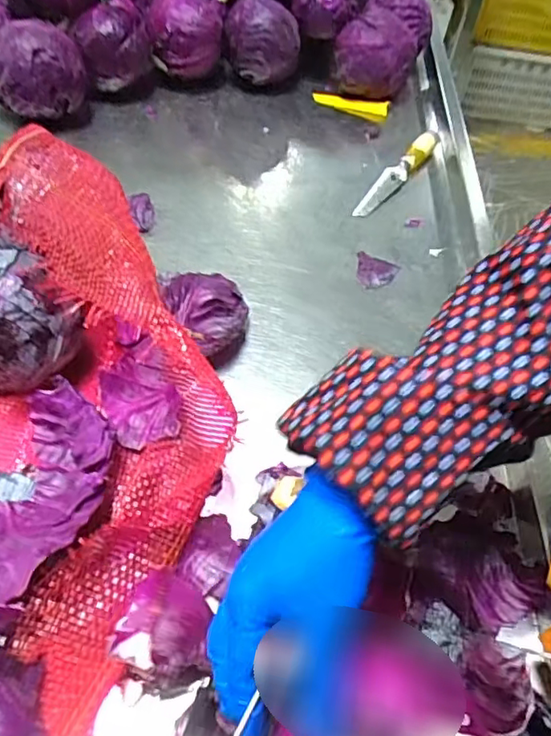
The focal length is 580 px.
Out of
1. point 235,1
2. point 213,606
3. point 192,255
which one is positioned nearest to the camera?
point 213,606

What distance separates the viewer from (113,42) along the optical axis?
779mm

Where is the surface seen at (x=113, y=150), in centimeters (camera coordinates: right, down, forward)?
(-21.1, -28.3, 76.7)

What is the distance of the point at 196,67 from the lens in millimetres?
854

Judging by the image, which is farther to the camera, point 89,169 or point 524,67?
point 524,67

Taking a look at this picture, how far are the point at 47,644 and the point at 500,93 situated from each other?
2789 mm

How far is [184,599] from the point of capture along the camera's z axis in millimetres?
398

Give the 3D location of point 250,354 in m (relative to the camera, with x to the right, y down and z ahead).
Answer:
(-0.024, -0.013, 0.556)

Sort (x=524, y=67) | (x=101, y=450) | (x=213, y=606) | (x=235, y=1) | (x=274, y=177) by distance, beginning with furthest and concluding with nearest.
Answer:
(x=524, y=67)
(x=235, y=1)
(x=274, y=177)
(x=101, y=450)
(x=213, y=606)

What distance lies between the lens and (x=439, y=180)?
0.775 m

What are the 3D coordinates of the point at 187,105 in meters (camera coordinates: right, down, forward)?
(-0.129, -0.383, 0.859)

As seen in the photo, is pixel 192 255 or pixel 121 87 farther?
pixel 121 87

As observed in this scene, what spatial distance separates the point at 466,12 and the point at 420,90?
189.2 centimetres

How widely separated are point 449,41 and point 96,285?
2.597 m

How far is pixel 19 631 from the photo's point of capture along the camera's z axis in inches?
13.95

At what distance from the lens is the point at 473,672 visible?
35.4cm

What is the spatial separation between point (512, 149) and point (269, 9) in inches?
82.60

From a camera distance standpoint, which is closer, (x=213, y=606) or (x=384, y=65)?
(x=213, y=606)

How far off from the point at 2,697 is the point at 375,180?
682mm

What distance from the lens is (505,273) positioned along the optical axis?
0.299 meters

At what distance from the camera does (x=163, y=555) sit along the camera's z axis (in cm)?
40.6

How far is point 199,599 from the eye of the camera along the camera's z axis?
1.313 feet

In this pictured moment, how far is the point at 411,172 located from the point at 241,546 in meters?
0.578
